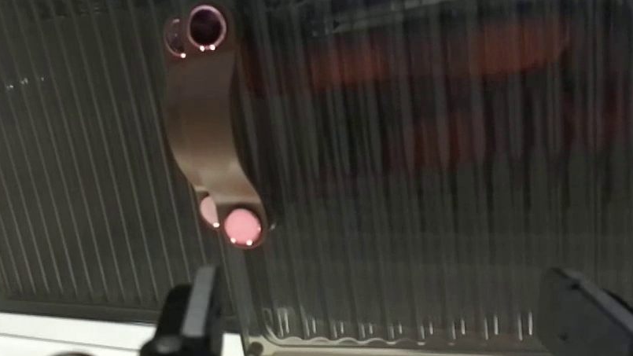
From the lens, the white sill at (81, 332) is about 13 in away.
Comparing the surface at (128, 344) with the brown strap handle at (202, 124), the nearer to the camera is the brown strap handle at (202, 124).
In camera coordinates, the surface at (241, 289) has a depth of 11 in.
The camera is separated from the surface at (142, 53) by 10 in.
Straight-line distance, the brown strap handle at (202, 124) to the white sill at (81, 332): 6 in.
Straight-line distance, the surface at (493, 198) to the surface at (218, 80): 5 in.
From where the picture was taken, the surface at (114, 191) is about 11 in away.
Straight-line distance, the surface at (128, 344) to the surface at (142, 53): 6 in.
